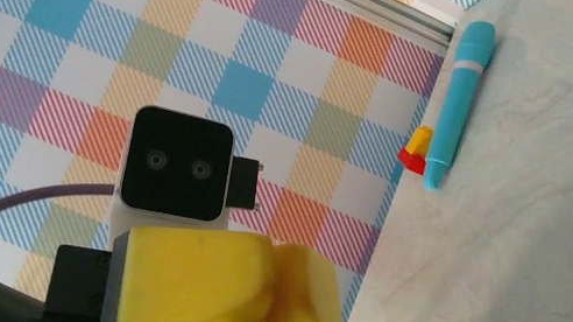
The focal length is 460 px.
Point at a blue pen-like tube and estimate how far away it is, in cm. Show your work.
Position in the image: (474, 50)
Edge pixels: (425, 184), (484, 22)
Apparent span = √((484 − 425)² + (184 − 22)²) = 172 px
Real span ≈ 23.1 cm
Depth = focal length × real span / apparent span = 460 × 23.1 / 172 = 61.8 cm
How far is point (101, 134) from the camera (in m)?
0.773
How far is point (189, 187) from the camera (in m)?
0.177
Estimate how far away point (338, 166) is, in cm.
81.8
